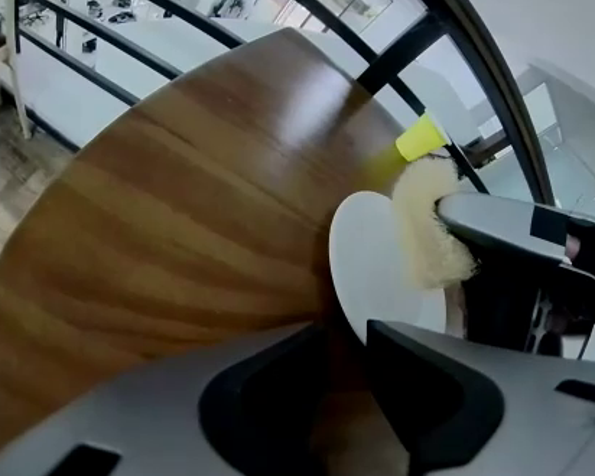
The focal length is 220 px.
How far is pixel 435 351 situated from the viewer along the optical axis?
0.204 ft

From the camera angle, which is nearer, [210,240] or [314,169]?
[210,240]

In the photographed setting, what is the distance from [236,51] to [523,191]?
4.275 meters

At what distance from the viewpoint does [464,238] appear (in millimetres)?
98

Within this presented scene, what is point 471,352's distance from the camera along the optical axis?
2.18 inches

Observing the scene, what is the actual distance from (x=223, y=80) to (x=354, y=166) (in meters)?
0.144

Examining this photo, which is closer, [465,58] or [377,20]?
[465,58]

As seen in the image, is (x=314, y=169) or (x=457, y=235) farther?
(x=314, y=169)

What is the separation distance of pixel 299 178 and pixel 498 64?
0.539m

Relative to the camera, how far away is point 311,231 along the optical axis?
145 millimetres

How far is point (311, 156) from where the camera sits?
0.577 ft

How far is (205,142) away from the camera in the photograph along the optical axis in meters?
0.125

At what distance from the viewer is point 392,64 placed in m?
0.348

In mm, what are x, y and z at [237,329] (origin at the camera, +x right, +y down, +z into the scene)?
(-28, 41, 98)

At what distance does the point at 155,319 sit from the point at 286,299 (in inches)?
2.44

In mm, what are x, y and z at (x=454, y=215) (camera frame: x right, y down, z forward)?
(84, -11, 99)

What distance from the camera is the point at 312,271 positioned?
0.133 meters

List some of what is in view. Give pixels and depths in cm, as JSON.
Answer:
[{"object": "sponge", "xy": [428, 228], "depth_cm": 11.7}]
